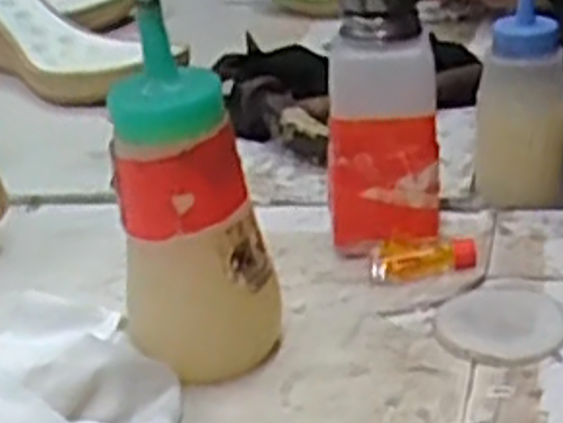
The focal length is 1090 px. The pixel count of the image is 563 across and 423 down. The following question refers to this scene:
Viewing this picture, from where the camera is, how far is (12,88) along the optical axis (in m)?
0.831

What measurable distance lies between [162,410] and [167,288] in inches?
1.98

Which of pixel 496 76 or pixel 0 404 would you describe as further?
pixel 496 76

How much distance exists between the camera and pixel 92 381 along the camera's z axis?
42.3cm

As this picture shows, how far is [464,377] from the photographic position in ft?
1.471

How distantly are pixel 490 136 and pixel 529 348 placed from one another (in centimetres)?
14.8

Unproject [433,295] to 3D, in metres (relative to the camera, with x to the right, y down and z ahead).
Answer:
(0.071, 0.039, 0.505)

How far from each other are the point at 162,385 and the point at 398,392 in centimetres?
9.7

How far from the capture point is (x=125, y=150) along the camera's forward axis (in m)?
0.434

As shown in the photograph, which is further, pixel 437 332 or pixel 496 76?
pixel 496 76

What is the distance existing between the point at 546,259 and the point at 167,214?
20.3 cm

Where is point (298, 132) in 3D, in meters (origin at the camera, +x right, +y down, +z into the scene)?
(0.010, -0.047, 0.654)

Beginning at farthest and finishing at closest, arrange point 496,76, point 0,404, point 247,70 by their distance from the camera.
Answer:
point 247,70, point 496,76, point 0,404

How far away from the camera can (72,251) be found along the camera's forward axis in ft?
1.875

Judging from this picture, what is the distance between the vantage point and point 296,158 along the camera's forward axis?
660 millimetres

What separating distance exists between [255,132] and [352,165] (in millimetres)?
175

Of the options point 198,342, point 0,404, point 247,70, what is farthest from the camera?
point 247,70

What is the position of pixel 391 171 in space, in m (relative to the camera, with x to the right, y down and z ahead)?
(0.053, -0.019, 0.523)

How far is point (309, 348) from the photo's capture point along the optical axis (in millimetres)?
481

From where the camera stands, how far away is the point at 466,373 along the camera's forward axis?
1.478 ft

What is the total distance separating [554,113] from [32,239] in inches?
11.30

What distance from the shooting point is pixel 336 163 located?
0.528 meters
